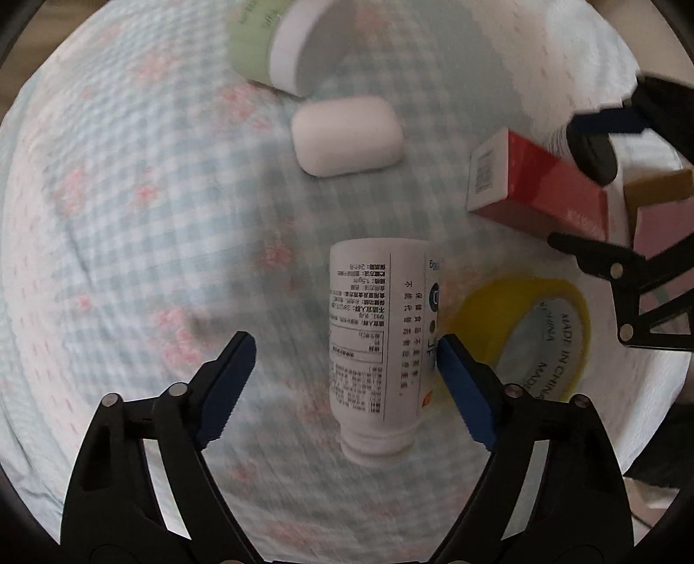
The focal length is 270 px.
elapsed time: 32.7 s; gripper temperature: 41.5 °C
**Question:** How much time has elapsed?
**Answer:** 32.7 s

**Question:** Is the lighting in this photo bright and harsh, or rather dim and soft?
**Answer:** Rather dim and soft

**Question:** Depth of the checked bed cover at (130, 181) from the viewer? (in centimeters)
**Answer:** 13.0

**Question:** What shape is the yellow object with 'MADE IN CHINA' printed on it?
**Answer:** It is shaped like a ring.

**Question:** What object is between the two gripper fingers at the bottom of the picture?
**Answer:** A white bottle

**Question:** Measure the white bottle at (374, 342) to the spot at pixel (489, 425), straight line. (in centimeters)
**Answer:** 5.3

